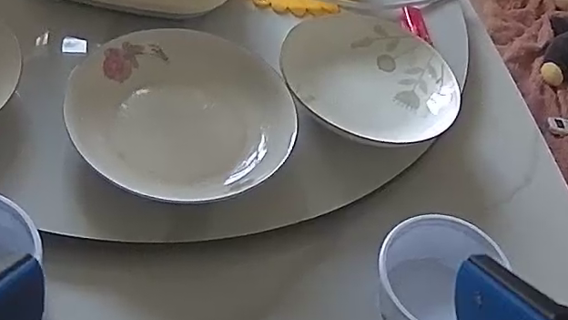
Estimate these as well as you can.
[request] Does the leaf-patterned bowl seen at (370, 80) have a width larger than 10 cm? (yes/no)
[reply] yes
